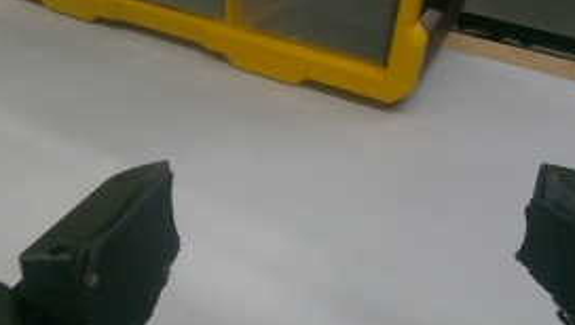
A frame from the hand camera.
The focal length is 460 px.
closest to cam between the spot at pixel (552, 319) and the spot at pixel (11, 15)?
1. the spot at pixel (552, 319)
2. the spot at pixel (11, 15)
1
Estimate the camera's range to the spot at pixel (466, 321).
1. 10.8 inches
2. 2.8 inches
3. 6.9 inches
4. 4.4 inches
3
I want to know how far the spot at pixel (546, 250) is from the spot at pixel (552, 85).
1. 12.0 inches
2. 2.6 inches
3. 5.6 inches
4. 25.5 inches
1
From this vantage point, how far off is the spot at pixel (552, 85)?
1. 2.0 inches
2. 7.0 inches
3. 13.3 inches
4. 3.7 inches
3
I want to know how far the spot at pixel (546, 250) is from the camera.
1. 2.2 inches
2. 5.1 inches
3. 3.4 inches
3
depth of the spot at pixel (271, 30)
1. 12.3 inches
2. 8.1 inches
1
